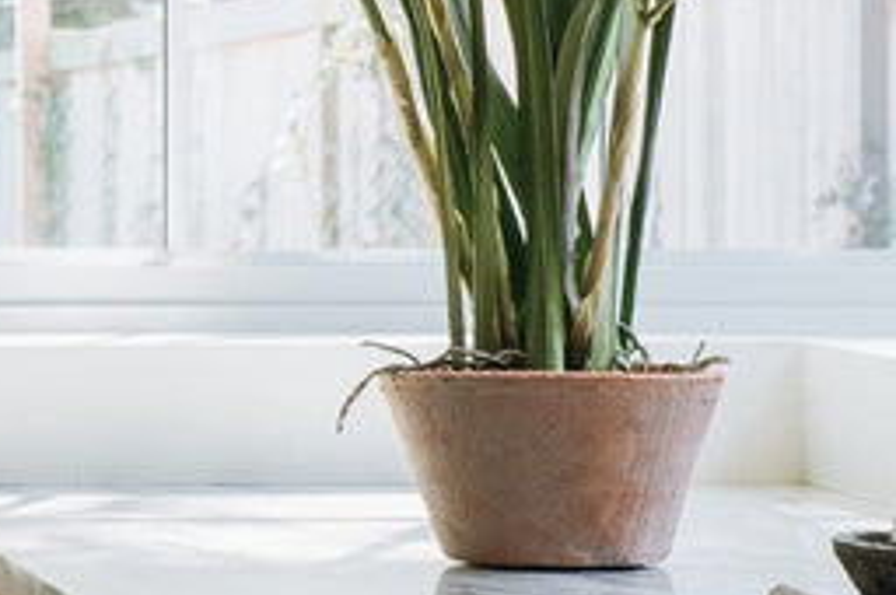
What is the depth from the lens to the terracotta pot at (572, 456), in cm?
305.6
